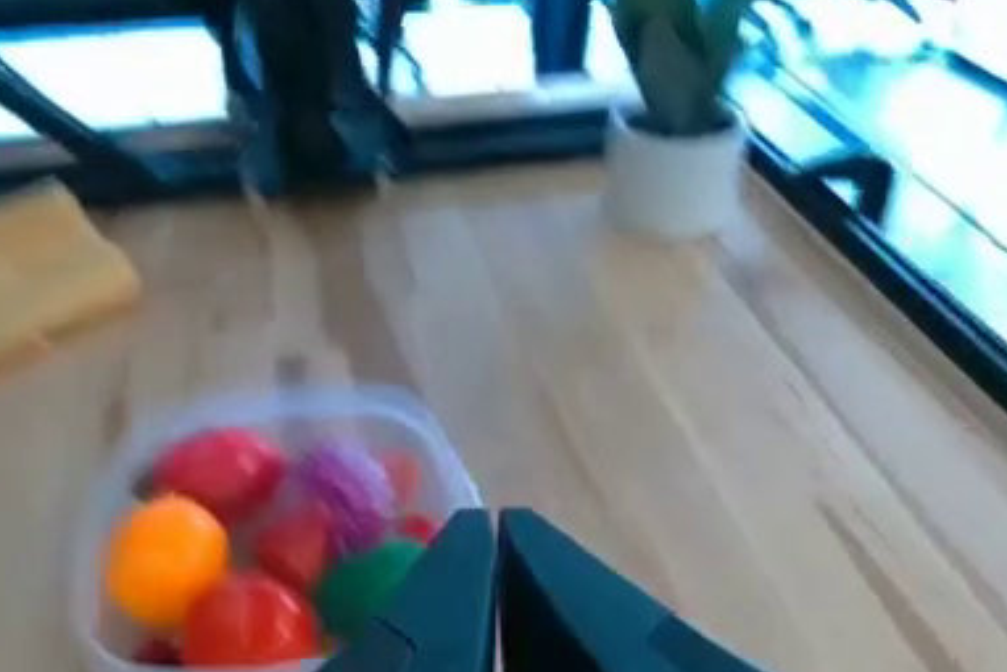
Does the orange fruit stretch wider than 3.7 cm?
Yes

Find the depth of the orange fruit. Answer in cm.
36.2 cm

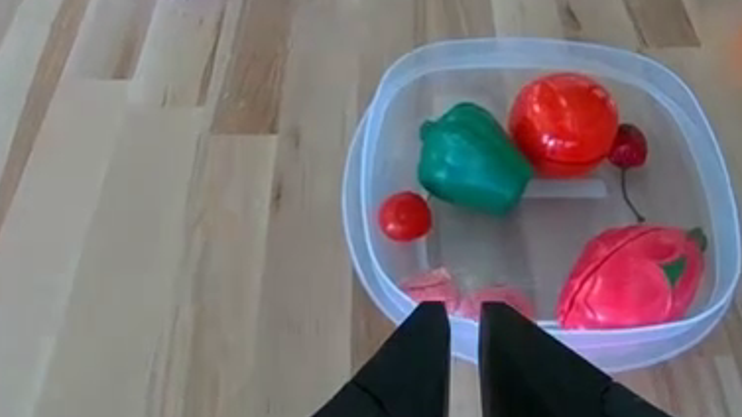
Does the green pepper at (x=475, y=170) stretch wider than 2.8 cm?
Yes

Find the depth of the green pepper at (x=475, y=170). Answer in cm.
30.4 cm

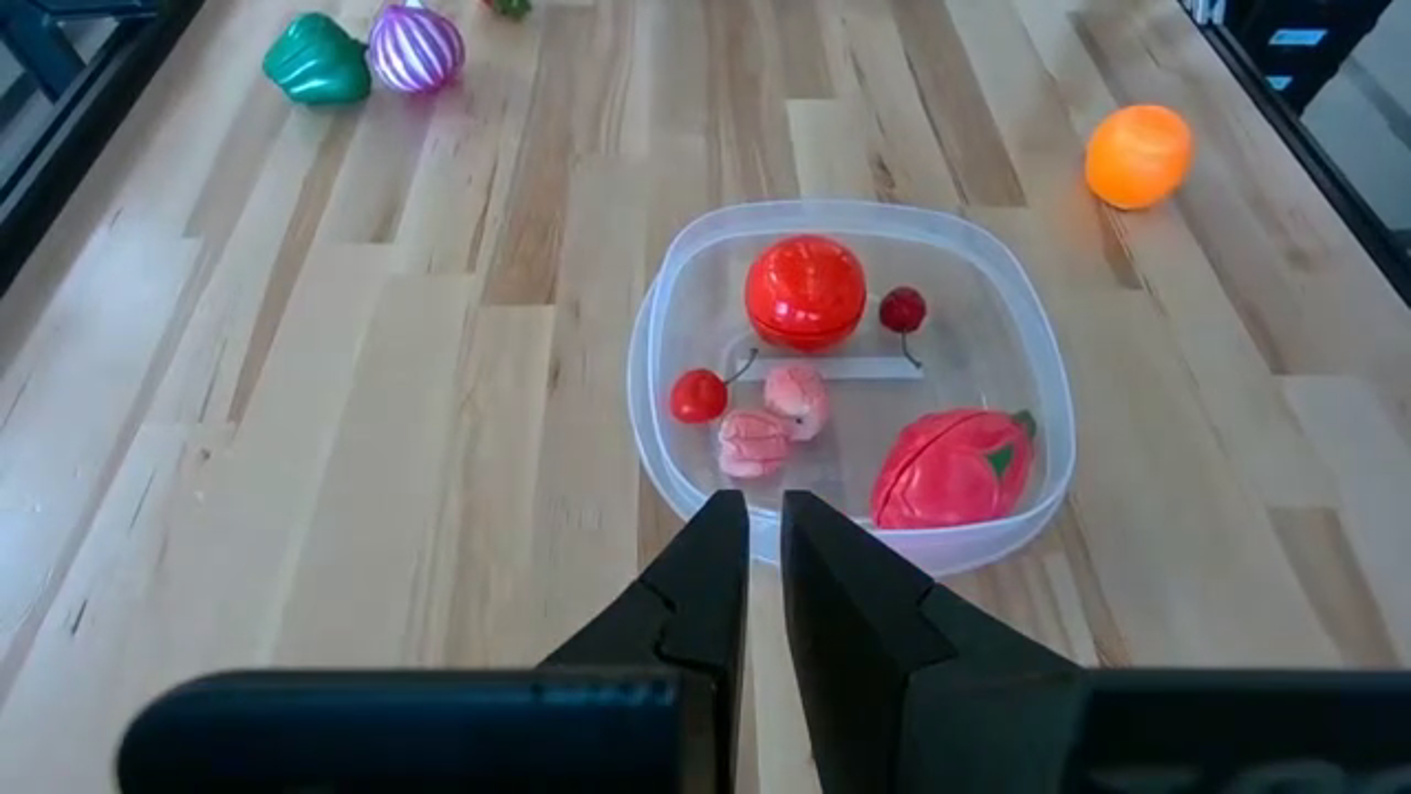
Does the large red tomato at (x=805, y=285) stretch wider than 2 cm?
Yes

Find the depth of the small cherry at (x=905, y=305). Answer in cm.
33.8 cm

